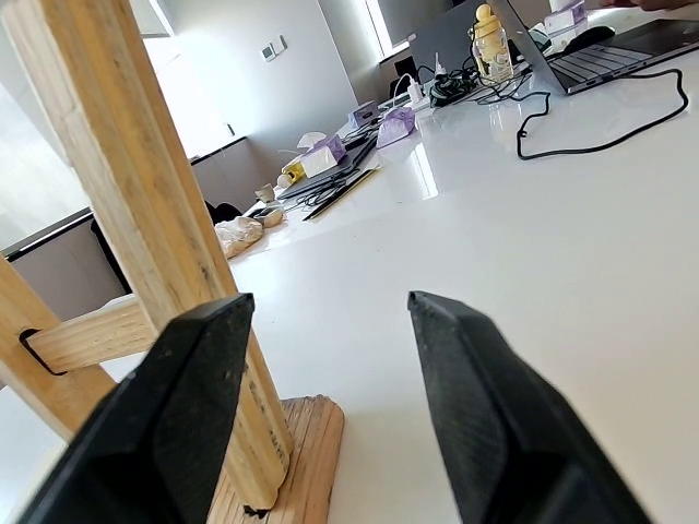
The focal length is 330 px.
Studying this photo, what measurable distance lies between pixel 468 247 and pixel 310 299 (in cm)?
17.6

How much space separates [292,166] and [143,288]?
3.177 feet

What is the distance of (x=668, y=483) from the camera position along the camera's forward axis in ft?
0.414

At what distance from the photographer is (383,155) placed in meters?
0.818

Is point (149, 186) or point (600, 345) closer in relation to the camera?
point (149, 186)

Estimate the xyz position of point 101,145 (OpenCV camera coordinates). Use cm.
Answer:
(-7.1, -4.1, 9.9)

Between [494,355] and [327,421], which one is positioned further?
[327,421]

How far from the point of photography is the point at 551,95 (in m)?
0.591

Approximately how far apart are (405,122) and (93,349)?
0.880m

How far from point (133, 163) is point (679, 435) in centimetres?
23.5

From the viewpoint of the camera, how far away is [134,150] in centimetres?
10.7

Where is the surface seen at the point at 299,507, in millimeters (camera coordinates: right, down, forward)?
(-19, 109, 161)

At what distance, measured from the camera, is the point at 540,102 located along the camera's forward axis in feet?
1.940

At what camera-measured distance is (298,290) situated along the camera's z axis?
40.8 centimetres

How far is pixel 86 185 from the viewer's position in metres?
0.106

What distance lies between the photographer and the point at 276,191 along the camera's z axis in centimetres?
96.2

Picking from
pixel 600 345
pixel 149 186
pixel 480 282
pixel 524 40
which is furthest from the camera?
pixel 524 40

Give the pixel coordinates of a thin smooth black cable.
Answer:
(599,149)
